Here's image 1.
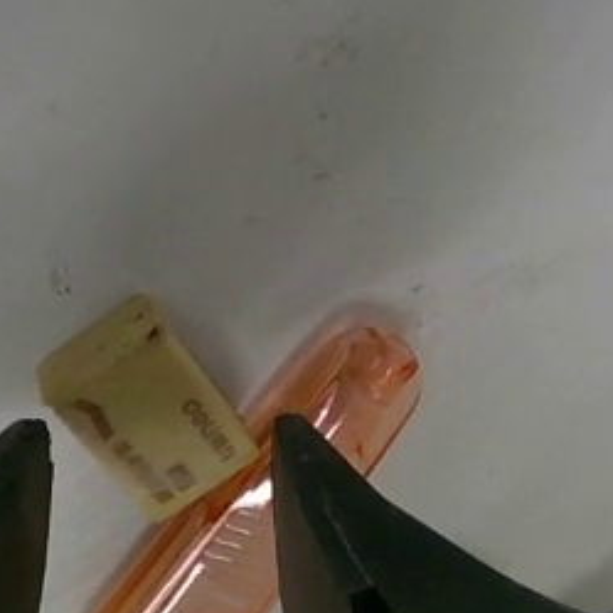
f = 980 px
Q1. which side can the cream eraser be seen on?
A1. left

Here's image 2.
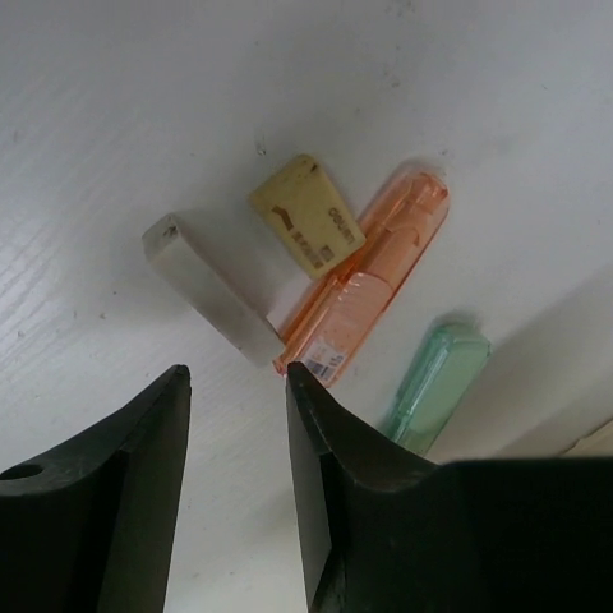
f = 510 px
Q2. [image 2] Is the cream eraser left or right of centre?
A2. left

